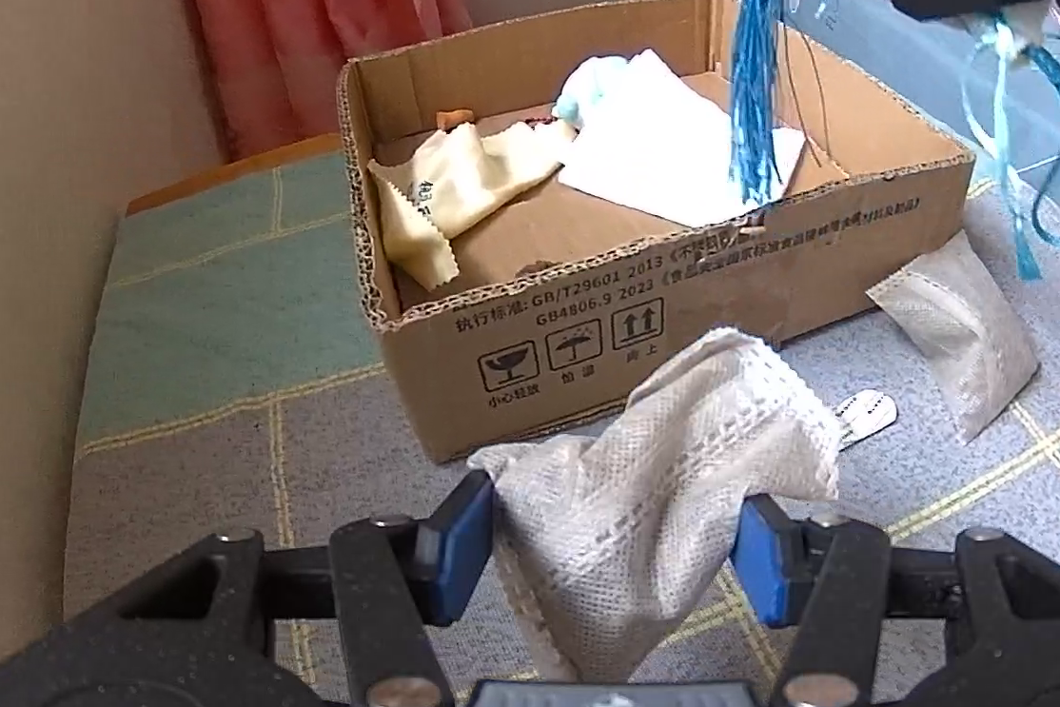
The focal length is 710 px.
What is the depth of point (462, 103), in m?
0.424
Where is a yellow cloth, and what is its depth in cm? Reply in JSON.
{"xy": [459, 176], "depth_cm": 35.1}
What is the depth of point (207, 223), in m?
0.385
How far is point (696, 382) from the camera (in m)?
0.141
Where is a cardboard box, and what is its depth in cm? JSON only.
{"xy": [575, 292], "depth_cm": 23.0}
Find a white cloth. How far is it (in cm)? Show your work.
Position in the image: (618, 528)
Opposite edges: (505, 589), (836, 419)
Size in pixels = sqrt((836 - 505)^2 + (589 - 419)^2) = 372 px
True size ≈ 7.5 cm
Distance from the camera = focal length * true size / size in pixels = 710 * 7.5 / 372 = 14.3 cm
